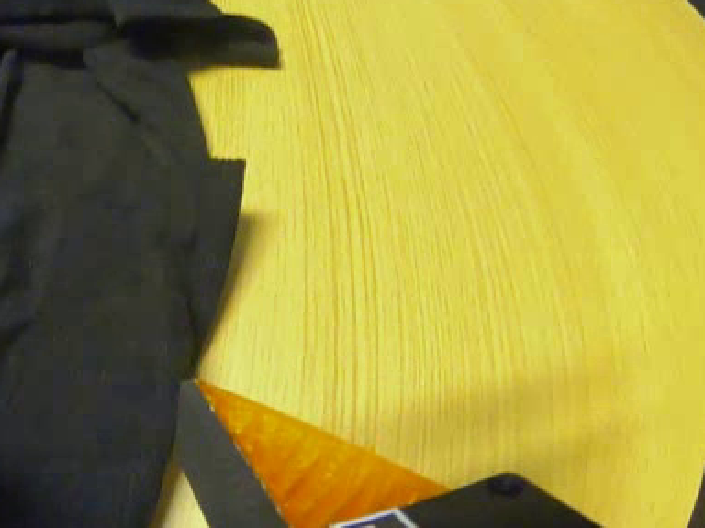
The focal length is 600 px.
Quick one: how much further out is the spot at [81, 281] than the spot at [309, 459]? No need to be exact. 0.08 meters
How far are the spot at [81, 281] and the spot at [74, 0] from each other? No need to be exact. 0.18 meters
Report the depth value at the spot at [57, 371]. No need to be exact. 0.18 meters
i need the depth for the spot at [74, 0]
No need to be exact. 0.27 meters
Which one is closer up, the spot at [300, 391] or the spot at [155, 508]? the spot at [155, 508]
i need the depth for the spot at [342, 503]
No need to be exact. 0.11 meters
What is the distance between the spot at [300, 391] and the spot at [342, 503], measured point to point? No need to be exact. 0.09 meters
